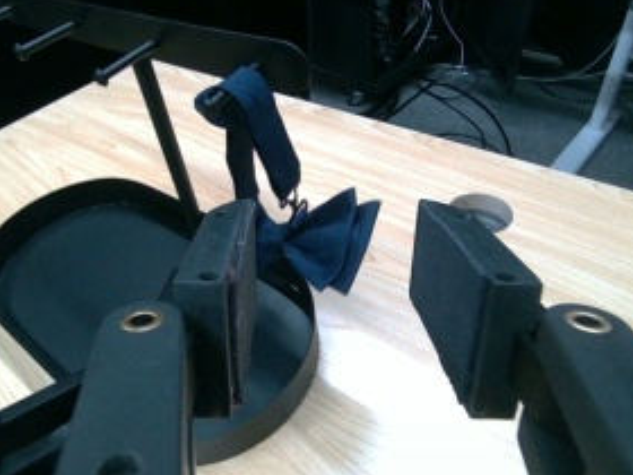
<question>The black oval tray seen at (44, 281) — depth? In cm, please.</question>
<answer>~38.2 cm</answer>
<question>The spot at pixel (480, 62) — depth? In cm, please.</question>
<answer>~180.3 cm</answer>
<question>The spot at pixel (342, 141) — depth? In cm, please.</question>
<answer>~49.2 cm</answer>
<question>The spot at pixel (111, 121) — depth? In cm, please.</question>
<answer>~56.9 cm</answer>
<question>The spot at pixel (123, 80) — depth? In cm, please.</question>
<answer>~64.9 cm</answer>
